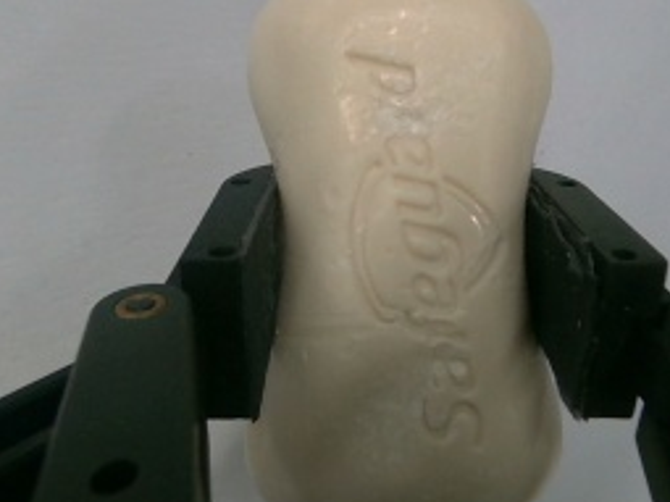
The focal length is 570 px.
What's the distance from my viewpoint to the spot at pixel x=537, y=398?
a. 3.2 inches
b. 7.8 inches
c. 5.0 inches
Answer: a
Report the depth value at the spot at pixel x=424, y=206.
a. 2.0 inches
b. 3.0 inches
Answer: b
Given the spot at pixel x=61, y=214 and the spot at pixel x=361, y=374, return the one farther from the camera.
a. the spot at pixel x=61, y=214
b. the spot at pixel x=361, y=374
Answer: a
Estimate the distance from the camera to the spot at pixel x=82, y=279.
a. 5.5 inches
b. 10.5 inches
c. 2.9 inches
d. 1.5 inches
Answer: a
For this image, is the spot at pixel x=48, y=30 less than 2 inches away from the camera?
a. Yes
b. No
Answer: b
